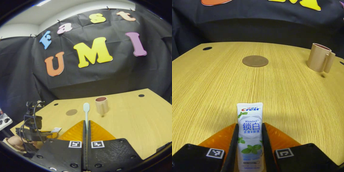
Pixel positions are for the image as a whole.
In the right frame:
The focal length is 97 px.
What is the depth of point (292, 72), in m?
0.300
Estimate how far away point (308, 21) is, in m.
0.363
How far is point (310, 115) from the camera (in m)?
0.172
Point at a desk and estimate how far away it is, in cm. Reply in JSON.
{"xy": [195, 96], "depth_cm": 20.6}
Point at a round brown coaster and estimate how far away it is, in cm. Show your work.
Pixel: (255, 61)
Endpoints: (242, 61), (268, 61)
Apparent span = 268 - 242 = 26 px
Actual span ≈ 9.9 cm
Distance = focal length * actual span / apparent span = 97 * 9.9 / 26 = 36.9 cm
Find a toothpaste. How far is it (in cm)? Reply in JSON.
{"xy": [249, 138], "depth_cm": 11.1}
